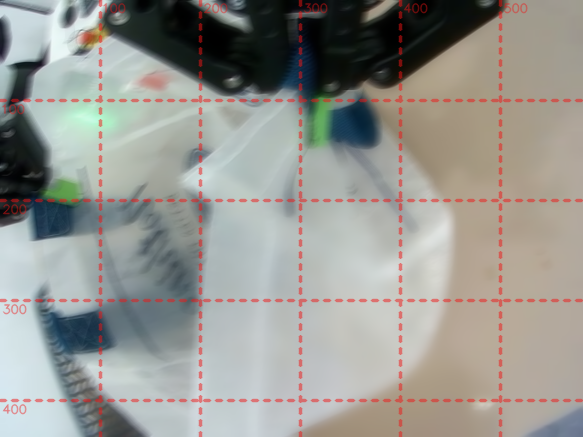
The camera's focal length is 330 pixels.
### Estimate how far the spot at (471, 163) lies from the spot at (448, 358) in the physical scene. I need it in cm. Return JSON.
{"answer_cm": 19.0}

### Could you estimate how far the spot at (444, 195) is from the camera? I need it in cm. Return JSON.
{"answer_cm": 28.5}

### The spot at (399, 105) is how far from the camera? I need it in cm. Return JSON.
{"answer_cm": 30.8}

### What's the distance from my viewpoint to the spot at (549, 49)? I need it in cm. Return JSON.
{"answer_cm": 23.0}

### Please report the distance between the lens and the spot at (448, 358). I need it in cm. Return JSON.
{"answer_cm": 26.9}

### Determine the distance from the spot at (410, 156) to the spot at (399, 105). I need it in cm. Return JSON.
{"answer_cm": 5.4}

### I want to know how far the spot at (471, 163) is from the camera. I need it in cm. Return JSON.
{"answer_cm": 27.4}

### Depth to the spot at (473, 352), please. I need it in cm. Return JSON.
{"answer_cm": 25.8}

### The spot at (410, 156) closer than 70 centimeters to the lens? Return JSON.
{"answer": true}

